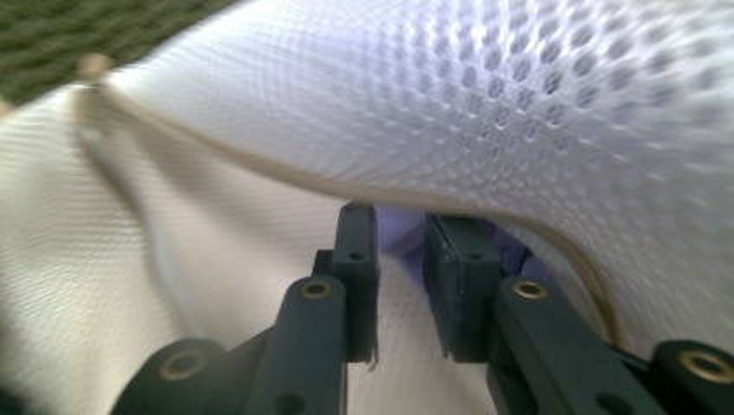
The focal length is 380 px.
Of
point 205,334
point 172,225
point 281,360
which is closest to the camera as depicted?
point 281,360

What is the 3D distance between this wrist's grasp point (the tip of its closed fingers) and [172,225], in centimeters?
10.6

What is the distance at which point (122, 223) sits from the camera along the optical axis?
169mm

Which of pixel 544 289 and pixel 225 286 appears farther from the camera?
pixel 225 286

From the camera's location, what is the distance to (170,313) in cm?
14.8

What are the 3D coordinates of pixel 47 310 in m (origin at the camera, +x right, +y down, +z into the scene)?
(-0.135, 0.044, 0.158)

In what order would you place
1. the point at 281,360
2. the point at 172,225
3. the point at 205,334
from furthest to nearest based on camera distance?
the point at 172,225 → the point at 205,334 → the point at 281,360

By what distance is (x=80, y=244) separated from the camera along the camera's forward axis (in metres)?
0.165

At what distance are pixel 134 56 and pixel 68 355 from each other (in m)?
0.161

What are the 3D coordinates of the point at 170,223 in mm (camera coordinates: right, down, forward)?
(-85, 7, 163)

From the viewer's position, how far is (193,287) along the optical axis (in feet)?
0.493

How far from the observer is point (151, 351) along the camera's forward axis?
14.1 centimetres

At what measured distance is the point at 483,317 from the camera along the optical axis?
0.074 meters

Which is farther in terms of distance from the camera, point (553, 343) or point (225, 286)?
point (225, 286)

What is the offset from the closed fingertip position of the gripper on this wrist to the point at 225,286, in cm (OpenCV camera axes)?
(-6.4, 2.5, 3.5)

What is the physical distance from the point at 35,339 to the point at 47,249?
0.037 metres

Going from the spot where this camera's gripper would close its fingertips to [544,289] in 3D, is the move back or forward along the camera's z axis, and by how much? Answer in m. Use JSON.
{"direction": "back", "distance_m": 0.045}

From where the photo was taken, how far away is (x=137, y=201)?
0.166 m

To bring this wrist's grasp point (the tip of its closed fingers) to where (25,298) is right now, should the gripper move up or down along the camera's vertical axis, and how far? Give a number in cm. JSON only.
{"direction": "down", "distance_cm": 3.3}

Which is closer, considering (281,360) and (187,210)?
(281,360)

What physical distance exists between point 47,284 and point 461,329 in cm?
18.0

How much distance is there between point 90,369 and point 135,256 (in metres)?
0.046

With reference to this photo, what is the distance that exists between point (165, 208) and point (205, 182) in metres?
0.022

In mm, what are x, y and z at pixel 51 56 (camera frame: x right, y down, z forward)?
(-164, -78, 194)

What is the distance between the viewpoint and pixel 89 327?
152 millimetres

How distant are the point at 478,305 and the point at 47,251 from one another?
0.185 metres

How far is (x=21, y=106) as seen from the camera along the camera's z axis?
0.199 metres
